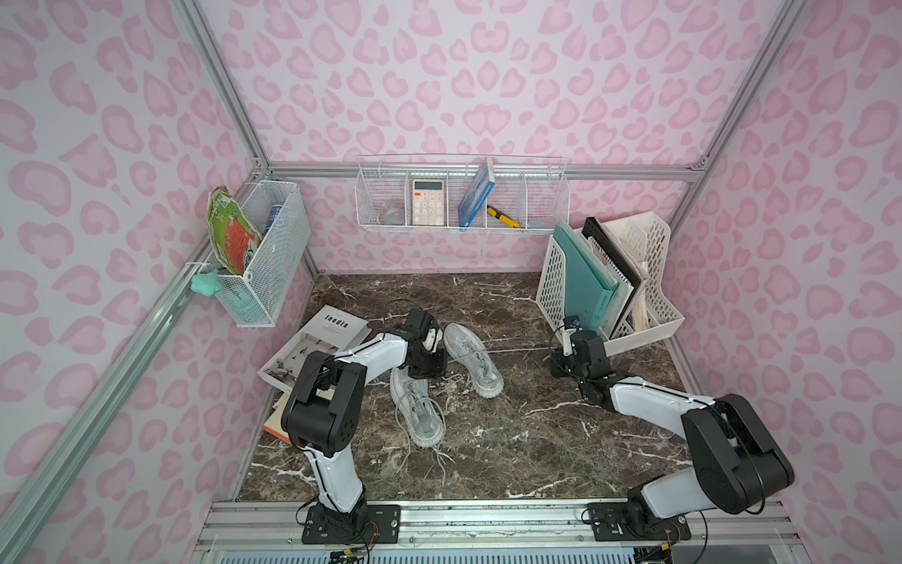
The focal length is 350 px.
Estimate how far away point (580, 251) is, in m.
0.84
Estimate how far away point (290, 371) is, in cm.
93.7
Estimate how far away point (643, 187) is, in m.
1.03
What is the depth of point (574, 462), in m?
0.83
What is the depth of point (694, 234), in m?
1.05
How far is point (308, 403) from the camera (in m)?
0.51
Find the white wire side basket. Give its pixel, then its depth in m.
(257, 298), 0.745 m
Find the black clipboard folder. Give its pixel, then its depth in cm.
(593, 228), 91.0 cm
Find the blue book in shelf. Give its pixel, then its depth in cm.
(478, 192), 90.3 cm
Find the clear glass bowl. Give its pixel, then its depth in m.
(391, 216), 0.958 m
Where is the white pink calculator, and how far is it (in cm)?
(428, 196), 96.4 cm
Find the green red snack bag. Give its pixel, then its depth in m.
(233, 236), 0.766 m
